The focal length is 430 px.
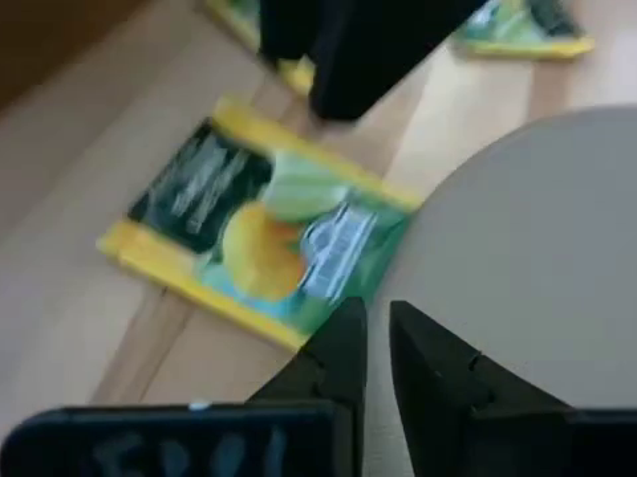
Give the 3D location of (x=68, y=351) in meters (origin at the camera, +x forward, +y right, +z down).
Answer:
(0.113, -0.064, 0.029)

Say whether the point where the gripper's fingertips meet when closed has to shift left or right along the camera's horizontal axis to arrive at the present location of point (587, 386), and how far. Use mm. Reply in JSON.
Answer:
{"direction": "right", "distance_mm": 70}

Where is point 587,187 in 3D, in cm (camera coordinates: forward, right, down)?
(17.3, 11.3, -2.1)

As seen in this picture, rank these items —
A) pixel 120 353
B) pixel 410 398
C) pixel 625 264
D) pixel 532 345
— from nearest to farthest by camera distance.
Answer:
pixel 410 398, pixel 120 353, pixel 532 345, pixel 625 264

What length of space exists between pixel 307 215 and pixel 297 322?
0.036 m

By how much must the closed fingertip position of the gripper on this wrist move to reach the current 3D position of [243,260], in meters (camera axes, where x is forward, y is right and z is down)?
(0.022, -0.039, -0.013)

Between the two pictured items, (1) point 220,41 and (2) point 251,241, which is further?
(1) point 220,41

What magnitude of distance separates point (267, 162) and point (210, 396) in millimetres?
77

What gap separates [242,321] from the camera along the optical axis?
0.404ft

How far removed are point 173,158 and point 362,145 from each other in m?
0.068

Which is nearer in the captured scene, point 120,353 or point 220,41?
point 120,353

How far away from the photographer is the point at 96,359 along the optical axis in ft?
0.371

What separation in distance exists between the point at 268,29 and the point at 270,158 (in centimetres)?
4.3

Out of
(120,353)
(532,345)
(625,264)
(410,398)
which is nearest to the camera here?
(410,398)

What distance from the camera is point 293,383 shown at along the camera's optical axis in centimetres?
6.5

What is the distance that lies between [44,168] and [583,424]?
0.151 meters

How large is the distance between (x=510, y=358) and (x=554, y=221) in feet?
0.202

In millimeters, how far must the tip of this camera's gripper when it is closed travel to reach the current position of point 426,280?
38

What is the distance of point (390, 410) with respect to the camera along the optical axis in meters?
0.119

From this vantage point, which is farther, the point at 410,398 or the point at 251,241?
the point at 251,241

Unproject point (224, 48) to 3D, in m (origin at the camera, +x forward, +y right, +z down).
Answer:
(0.172, -0.037, -0.075)

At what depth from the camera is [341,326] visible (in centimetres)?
8.8

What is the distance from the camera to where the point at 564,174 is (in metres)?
0.174

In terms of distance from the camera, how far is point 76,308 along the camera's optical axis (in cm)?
11.8

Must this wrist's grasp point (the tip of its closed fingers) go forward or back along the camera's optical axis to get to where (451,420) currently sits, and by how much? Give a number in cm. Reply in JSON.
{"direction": "back", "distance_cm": 4.6}

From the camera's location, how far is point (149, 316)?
120 millimetres

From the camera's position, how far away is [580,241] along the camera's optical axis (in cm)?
15.9
